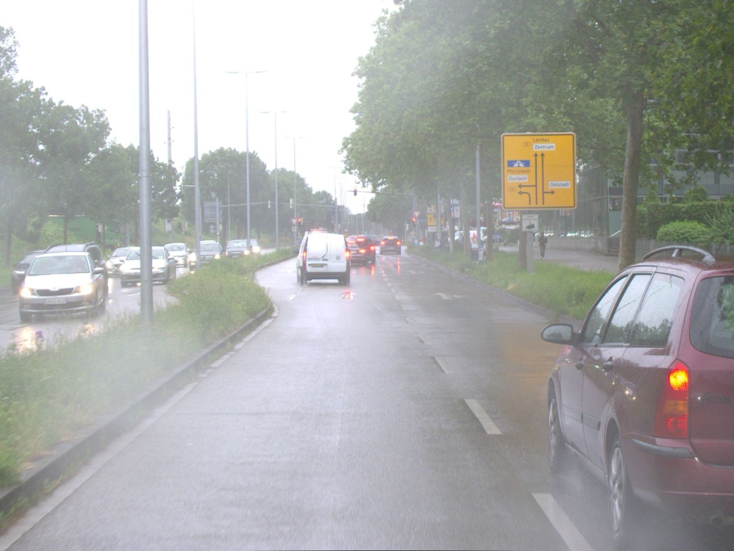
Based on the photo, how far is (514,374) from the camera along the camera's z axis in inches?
2170

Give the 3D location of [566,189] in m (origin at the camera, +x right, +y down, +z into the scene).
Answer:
(7.00, -2.97, 54.97)

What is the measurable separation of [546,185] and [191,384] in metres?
39.6

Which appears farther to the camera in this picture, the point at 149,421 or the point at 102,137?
the point at 102,137

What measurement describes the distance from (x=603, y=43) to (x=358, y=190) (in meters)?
19.4

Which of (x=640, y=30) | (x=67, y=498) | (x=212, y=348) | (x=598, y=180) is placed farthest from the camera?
(x=598, y=180)

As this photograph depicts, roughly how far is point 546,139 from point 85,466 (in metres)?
45.7

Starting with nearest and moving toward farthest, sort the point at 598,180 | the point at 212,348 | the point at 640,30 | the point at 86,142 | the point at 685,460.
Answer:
1. the point at 685,460
2. the point at 212,348
3. the point at 640,30
4. the point at 598,180
5. the point at 86,142

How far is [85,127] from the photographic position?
248 ft

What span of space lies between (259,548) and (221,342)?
13.1 meters

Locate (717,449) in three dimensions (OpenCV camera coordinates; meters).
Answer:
(1.47, 0.72, 6.60)

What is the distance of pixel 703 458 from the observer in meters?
6.62

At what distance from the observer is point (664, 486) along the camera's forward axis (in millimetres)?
6759

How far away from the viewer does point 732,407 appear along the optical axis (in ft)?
21.4

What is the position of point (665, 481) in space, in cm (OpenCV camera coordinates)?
(126, 86, 660)

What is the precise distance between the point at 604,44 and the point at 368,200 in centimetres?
1943

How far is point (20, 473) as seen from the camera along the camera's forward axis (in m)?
8.94

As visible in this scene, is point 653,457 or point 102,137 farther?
point 102,137

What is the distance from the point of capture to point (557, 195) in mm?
54956

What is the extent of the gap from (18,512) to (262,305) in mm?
21541

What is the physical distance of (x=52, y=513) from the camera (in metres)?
8.77

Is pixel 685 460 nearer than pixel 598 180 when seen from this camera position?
Yes

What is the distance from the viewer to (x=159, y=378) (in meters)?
15.5
